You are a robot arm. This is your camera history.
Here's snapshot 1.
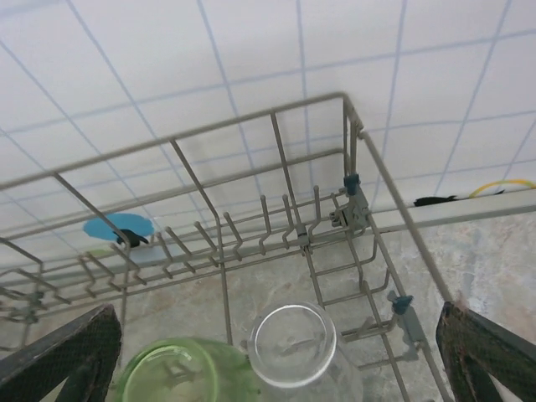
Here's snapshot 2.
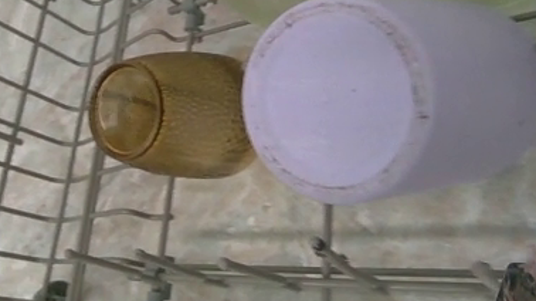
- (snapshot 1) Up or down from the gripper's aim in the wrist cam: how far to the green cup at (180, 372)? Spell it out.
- down: four inches
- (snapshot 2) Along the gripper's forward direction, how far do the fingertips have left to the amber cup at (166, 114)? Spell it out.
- six inches
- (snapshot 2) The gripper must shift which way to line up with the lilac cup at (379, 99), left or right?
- right
